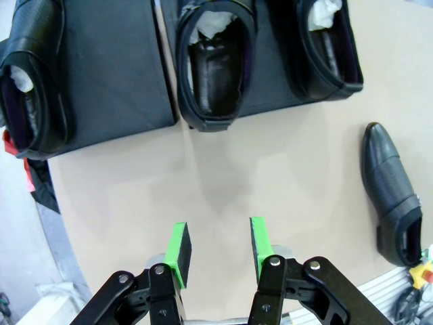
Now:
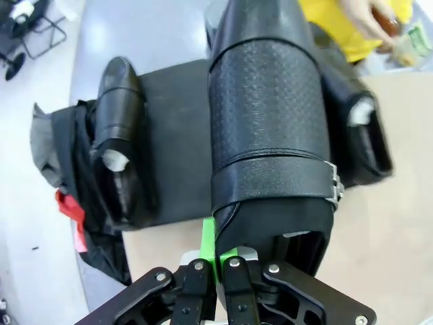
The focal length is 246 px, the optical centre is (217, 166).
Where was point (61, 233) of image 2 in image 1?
[18, 175]
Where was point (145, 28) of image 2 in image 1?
out of view
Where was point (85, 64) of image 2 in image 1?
out of view
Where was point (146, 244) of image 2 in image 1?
[73, 173]
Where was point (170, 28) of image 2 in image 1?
out of view
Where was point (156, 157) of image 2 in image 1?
[73, 70]
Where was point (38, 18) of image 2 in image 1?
out of view
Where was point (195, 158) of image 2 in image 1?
[116, 66]
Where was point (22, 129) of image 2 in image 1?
out of view
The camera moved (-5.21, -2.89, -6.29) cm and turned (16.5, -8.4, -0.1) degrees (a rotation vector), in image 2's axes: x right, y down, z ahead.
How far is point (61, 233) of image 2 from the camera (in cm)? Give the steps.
In image 1: (18, 175)
Lens distortion: too large to triangulate
Depth by eye ≈ 139.7 cm
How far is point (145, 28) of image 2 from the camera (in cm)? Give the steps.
In image 1: out of view, so can't triangulate
Depth by eye ≈ 165.4 cm
